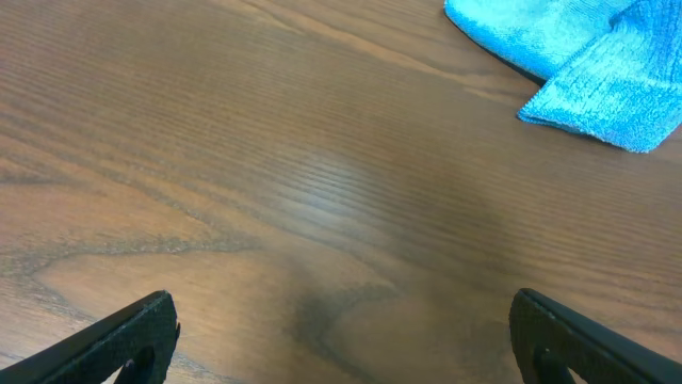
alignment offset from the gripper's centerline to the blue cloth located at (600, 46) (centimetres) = right by 21.1, up by 6.2
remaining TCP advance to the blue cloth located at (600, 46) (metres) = 0.230
